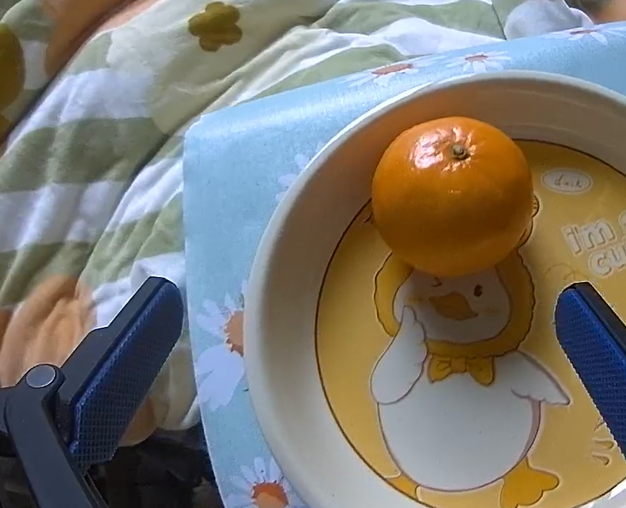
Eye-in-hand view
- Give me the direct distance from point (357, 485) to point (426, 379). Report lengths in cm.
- about 4.8 cm
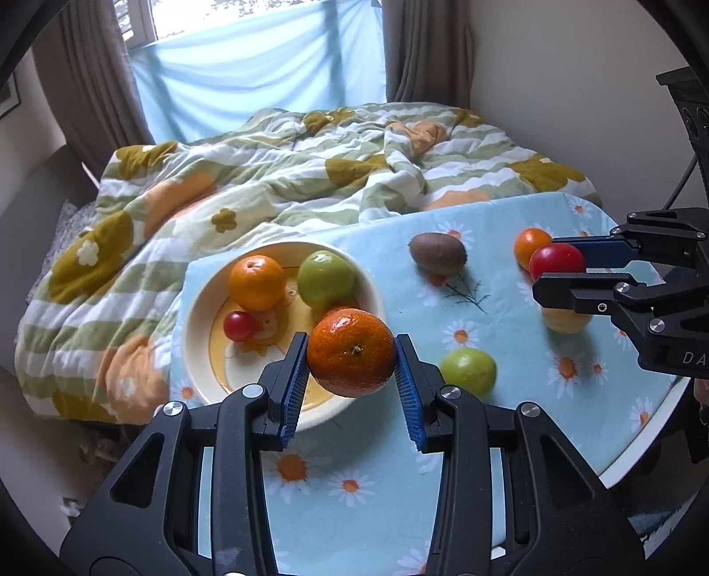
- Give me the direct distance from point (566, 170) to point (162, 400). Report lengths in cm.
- about 112.3 cm
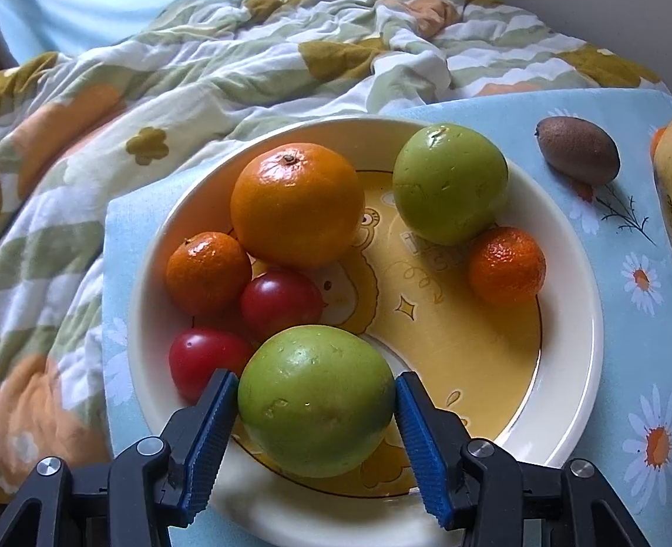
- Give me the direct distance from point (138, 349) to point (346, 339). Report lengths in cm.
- about 8.1 cm
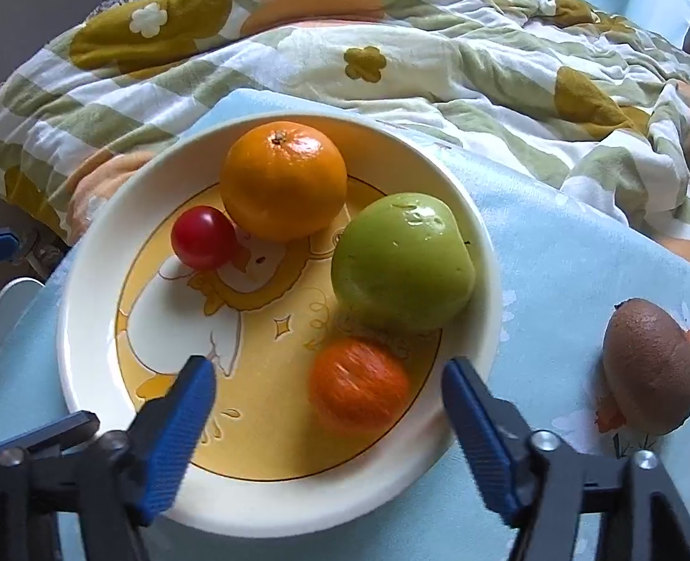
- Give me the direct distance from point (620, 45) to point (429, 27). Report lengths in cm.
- about 46.6 cm
